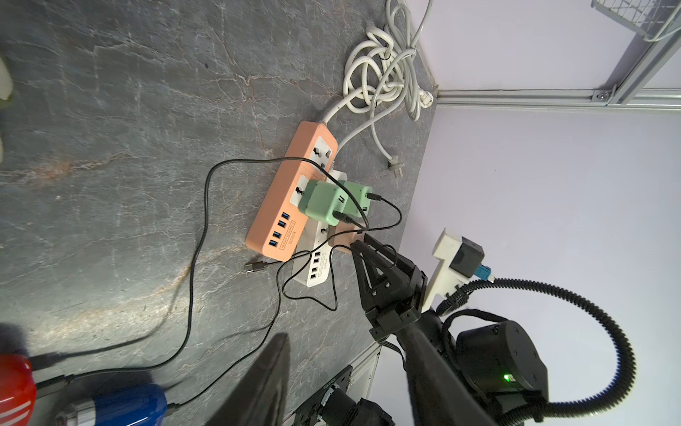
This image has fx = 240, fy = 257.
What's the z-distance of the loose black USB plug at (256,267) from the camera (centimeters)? 29.3 centimeters
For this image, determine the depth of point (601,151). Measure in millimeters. 569 millimeters
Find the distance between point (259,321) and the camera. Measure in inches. 12.6 inches
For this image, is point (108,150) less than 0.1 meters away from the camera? No
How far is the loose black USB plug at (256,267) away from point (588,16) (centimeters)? 66.0 centimeters
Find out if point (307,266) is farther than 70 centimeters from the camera No
